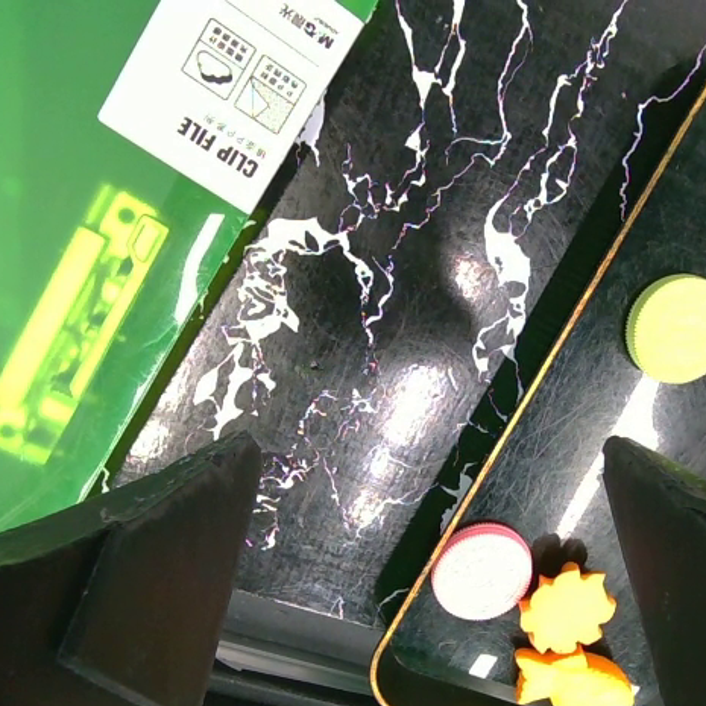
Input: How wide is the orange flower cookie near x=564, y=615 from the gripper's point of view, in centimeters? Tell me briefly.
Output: The orange flower cookie near x=564, y=615: about 4.0 centimetres.
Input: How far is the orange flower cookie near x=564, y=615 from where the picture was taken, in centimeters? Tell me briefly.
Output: About 26.0 centimetres from the camera.
